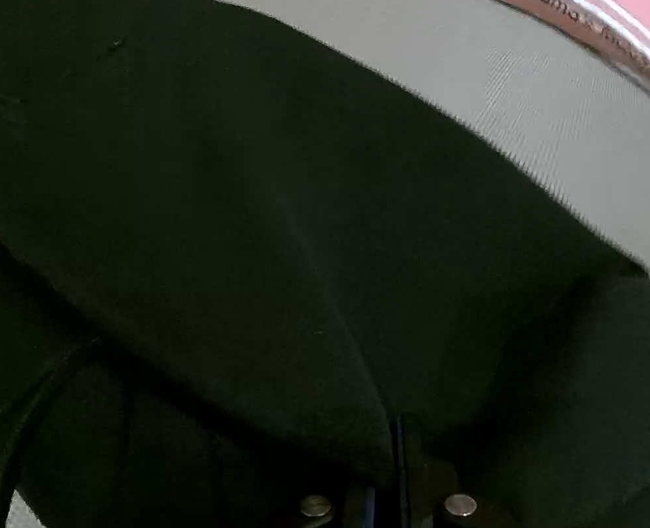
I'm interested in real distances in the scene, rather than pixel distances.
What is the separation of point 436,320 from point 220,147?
114 mm

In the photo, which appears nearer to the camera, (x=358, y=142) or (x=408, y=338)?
(x=408, y=338)

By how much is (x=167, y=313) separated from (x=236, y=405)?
38mm

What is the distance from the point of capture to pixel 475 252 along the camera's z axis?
16.3 centimetres

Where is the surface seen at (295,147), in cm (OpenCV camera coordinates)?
(-1.5, -5.3, 18.0)

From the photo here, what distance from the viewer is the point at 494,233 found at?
16.9 cm

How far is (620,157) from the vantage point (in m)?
0.234

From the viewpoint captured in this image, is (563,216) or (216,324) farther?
(563,216)

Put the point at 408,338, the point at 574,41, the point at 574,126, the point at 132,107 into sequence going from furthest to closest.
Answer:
the point at 574,41
the point at 574,126
the point at 132,107
the point at 408,338

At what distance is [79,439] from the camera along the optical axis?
107 mm

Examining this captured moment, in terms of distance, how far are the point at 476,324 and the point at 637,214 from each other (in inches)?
6.63

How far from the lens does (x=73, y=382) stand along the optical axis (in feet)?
0.385

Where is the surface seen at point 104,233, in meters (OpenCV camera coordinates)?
(-0.085, -0.014, 0.140)

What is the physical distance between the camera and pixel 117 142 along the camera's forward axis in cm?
16.8

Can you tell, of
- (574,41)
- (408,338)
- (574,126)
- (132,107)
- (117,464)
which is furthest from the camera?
(574,41)

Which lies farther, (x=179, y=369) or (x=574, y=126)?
(x=574, y=126)

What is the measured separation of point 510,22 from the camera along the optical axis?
12.03 inches

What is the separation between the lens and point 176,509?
0.329ft

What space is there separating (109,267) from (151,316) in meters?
0.028

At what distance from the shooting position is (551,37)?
307 mm

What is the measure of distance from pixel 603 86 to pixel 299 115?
0.289 meters

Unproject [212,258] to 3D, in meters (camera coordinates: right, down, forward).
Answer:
(-0.039, -0.002, 0.138)

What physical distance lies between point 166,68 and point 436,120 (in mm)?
152
